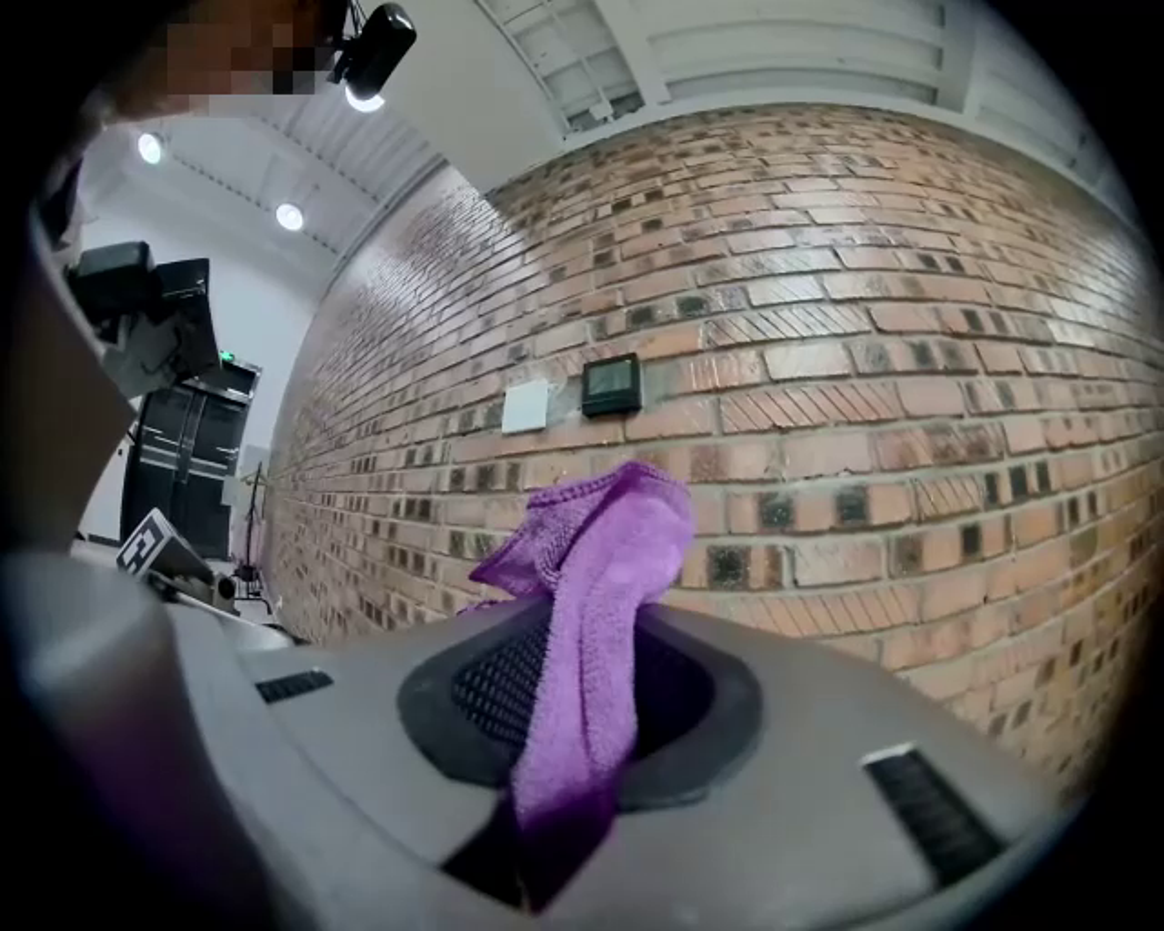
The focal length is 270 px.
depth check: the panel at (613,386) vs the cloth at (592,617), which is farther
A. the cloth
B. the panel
B
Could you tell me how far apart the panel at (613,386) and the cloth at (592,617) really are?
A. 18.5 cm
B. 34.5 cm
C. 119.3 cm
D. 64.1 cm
B
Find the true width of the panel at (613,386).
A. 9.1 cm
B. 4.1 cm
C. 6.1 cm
A
